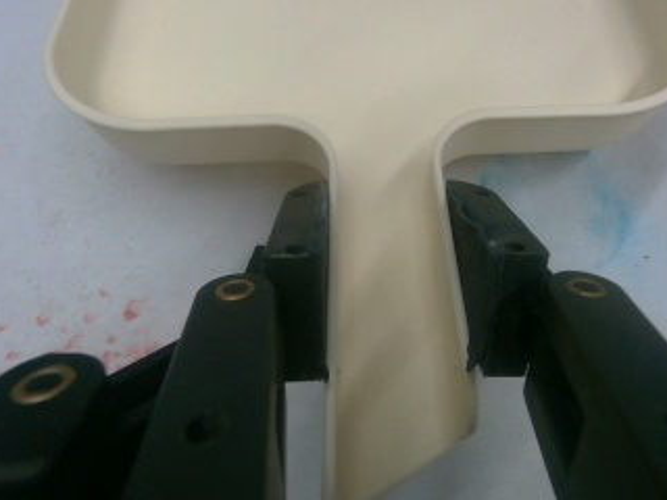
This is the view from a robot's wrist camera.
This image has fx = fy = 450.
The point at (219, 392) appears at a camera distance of 52 mm.
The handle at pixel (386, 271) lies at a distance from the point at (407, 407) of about 31 mm.
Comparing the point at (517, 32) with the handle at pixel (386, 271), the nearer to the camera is the handle at pixel (386, 271).
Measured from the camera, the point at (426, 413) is 93 mm away.
